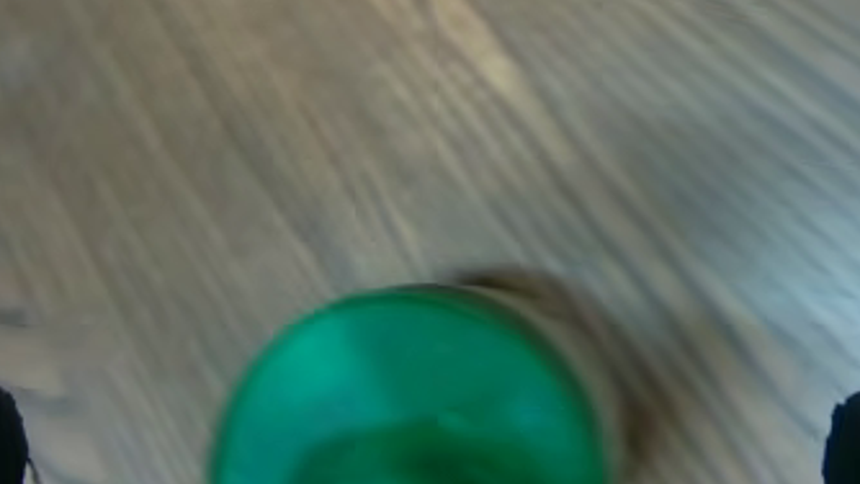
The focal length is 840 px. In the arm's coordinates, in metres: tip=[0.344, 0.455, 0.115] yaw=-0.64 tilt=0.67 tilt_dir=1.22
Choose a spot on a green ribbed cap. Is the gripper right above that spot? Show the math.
Green ribbed cap: at (413, 467)
Going straight down, the gripper lands at: (480, 396)
Offset right in the picture ≈ -0.010 m
Offset up in the picture ≈ -0.011 m
Picture right, in the arm's axes = (cos(yaw), sin(yaw)) = (cos(-0.64), sin(-0.64)) = (0.802, -0.597)
Picture up, in the arm's axes = (-sin(yaw), cos(yaw)) = (0.597, 0.802)
Move = offset right * picture right + offset up * picture up = -0.010 * (0.802, -0.597) + (-0.011) * (0.597, 0.802) = (-0.015, -0.003) m
Goal = tip + move = (0.344, 0.455) + (-0.015, -0.003) = (0.329, 0.452) m
Length of the move = sqrt((-0.015)^2 + (-0.003)^2) = 0.015 m
Lined up (within 0.02 m)? 0.015 < 0.02, so yes
